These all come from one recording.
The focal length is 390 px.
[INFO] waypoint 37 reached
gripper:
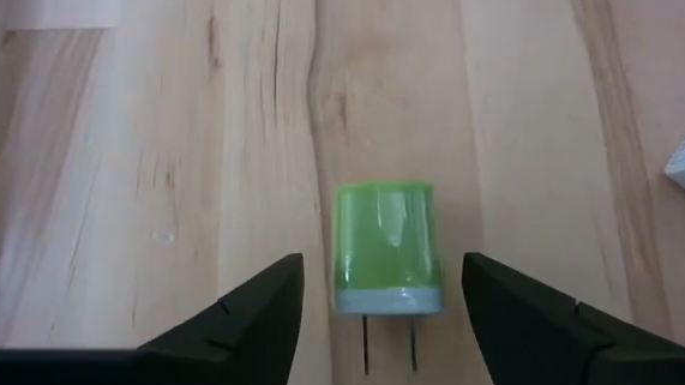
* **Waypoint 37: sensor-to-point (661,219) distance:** 12 cm
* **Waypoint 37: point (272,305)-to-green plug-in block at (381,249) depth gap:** 2 cm
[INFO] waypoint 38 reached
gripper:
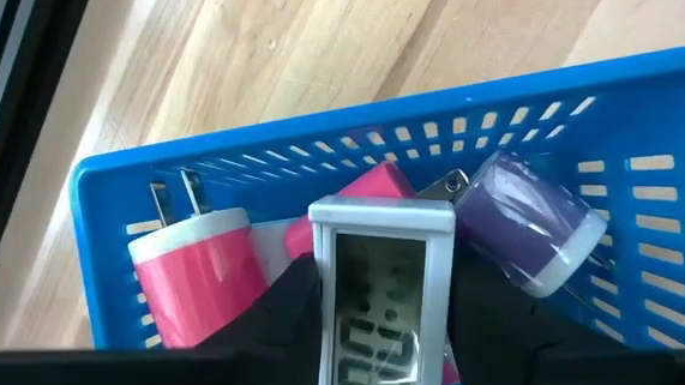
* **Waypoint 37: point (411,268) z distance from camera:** 10 cm
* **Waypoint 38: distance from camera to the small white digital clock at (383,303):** 9 cm
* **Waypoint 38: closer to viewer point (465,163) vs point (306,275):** point (306,275)
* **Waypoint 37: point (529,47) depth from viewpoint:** 14 cm
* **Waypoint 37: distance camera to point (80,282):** 13 cm
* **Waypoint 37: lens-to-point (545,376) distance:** 7 cm
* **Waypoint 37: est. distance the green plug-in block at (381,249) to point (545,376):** 4 cm
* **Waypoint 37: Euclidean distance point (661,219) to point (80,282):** 19 cm
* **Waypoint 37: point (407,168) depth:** 13 cm
